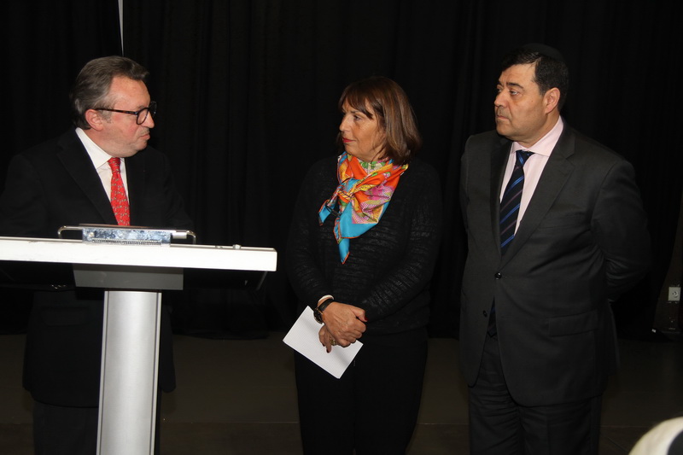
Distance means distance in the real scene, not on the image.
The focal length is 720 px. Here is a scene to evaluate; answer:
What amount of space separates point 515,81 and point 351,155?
2.01 feet

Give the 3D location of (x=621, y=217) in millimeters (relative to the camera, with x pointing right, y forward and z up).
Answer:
(894, 2287, 33)

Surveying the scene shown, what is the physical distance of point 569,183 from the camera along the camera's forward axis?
2.31 metres

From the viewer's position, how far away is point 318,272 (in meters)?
2.51

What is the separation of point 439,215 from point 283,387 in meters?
2.29

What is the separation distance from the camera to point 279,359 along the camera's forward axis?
5004 millimetres

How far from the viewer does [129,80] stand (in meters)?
2.20

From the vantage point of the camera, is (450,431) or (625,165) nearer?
(625,165)

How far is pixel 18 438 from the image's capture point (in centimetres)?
348

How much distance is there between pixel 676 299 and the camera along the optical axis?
637cm

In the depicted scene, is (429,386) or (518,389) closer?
(518,389)

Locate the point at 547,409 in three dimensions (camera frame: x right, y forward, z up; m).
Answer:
(0.68, 2.36, -0.60)

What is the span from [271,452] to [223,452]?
0.23 meters

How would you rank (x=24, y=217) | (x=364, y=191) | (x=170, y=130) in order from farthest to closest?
(x=170, y=130)
(x=364, y=191)
(x=24, y=217)

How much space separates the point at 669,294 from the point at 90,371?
5.62 metres

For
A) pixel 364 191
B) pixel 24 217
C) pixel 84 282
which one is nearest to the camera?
pixel 84 282

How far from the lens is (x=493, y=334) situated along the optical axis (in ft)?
7.99

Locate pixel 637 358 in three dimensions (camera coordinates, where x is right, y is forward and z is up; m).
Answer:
(2.27, 5.50, -1.00)

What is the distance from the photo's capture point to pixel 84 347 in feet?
6.81

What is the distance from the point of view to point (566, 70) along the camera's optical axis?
243 cm

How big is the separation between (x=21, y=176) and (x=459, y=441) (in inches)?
101

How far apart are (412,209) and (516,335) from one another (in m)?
0.55

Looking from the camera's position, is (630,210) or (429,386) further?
(429,386)
